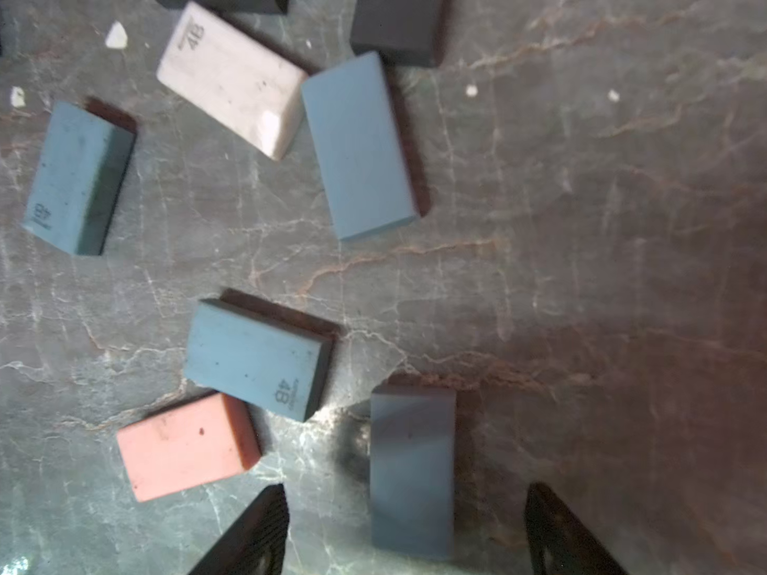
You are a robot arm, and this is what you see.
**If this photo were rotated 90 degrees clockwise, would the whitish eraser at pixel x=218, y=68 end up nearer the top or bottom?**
top

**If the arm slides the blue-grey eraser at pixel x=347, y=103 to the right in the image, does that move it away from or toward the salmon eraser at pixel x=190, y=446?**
away from

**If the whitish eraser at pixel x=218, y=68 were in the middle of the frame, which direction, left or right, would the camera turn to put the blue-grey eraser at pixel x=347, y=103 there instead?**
right

